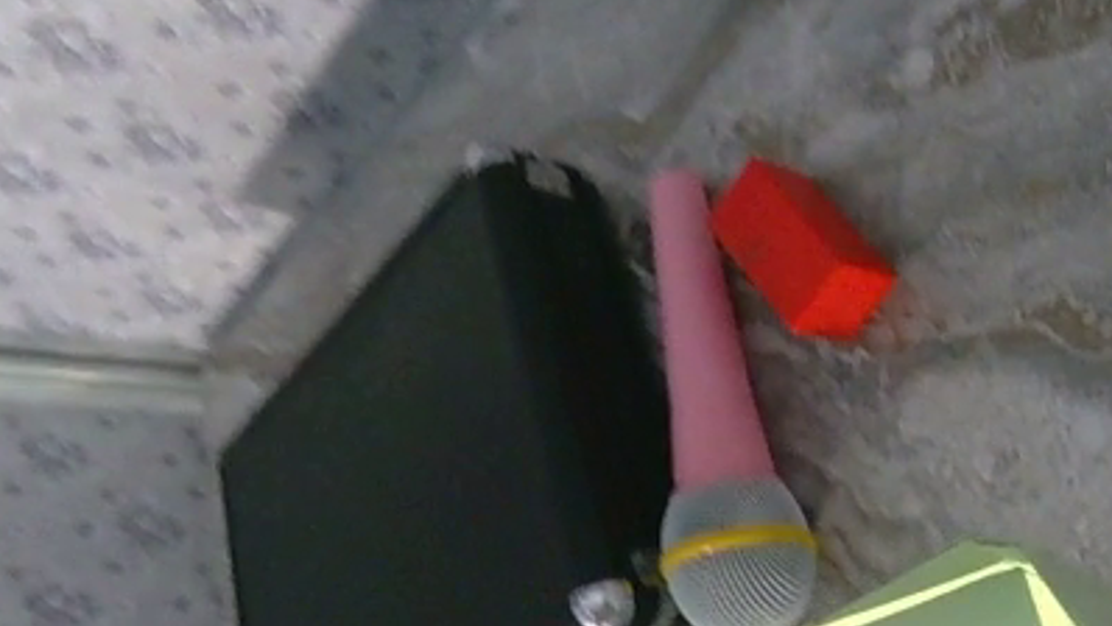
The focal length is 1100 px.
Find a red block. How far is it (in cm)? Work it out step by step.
Location: (803, 250)
Edges: (733, 179), (867, 326)
Size in pixels = √((867 − 733)² + (326 − 179)²) = 199 px
Actual size ≈ 6.8 cm
Depth = focal length × actual size / size in pixels = 1100 × 6.8 / 199 = 37.6 cm
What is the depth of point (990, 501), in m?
0.33
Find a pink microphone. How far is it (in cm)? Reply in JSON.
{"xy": [697, 403], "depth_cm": 38.0}
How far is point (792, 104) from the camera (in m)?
0.40
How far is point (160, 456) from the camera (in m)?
0.85
